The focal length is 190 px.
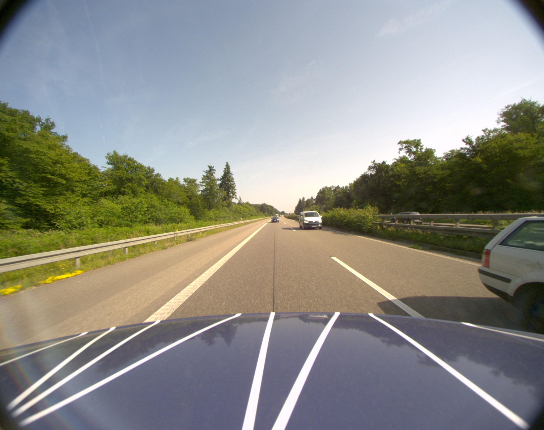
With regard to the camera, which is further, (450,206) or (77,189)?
(450,206)

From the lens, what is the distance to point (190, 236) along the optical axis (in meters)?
13.1

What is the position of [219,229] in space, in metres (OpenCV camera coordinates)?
(-5.85, 1.37, 20.95)

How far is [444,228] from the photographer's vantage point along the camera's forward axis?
12.2 ft

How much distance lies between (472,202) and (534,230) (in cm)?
4172

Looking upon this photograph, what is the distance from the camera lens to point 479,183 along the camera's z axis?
30487mm

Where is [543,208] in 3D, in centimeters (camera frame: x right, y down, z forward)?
(3327, -105, 2353)

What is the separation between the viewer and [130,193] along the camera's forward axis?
154 ft

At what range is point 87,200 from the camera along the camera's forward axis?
2634cm

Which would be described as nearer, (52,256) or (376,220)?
(52,256)

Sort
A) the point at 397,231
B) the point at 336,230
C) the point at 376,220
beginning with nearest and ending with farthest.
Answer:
the point at 397,231
the point at 376,220
the point at 336,230

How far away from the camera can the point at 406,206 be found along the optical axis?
48667 millimetres

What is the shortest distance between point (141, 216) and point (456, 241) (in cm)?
3413

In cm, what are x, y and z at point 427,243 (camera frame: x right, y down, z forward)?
(362, 63, 448)

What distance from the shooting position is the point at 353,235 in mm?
14385

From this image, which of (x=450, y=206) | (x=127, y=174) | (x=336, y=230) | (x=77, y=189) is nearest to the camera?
(x=336, y=230)

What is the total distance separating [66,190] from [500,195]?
2601 inches

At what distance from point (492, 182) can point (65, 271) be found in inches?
1851

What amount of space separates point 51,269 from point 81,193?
3325 centimetres

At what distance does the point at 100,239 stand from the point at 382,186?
59546 mm

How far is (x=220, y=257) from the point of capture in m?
8.02

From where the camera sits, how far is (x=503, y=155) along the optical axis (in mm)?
28510

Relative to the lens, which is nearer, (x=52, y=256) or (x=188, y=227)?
(x=52, y=256)
